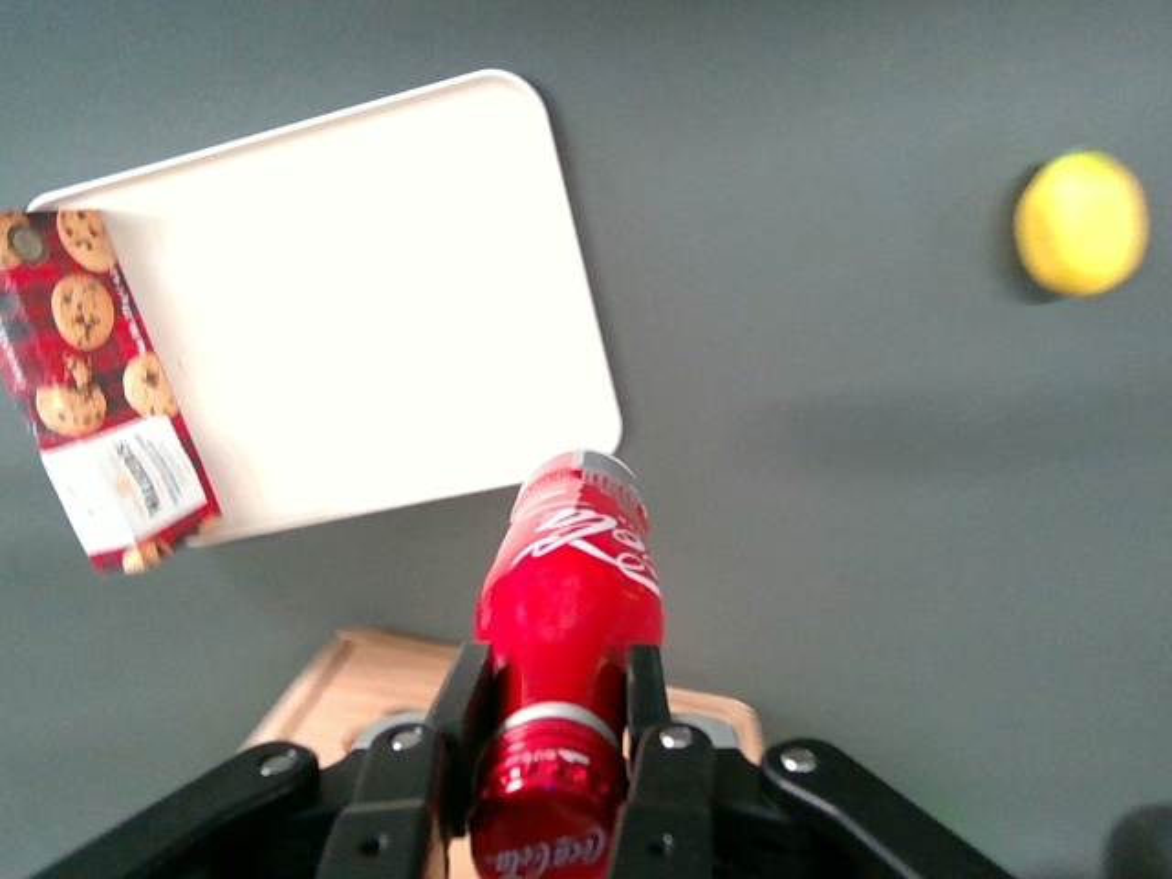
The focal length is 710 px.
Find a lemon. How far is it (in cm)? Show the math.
Location: (1081, 218)
Edges: (1081, 151), (1081, 295)
Span in the image = 295 - 151 = 144 px
Physical span ≈ 8.2 cm
Depth = focal length × physical span / span in the image = 710 × 8.2 / 144 = 40.4 cm
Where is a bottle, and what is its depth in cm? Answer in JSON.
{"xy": [572, 590], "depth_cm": 16.2}
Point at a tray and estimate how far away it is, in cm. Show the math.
Location: (359, 284)
Edges: (167, 370), (579, 254)
Span in the image = √((579 - 167)² + (370 - 254)²) = 428 px
Physical span ≈ 30.2 cm
Depth = focal length × physical span / span in the image = 710 × 30.2 / 428 = 50.1 cm
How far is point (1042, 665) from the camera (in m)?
0.529
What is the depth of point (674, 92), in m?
0.422
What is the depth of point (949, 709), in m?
0.546
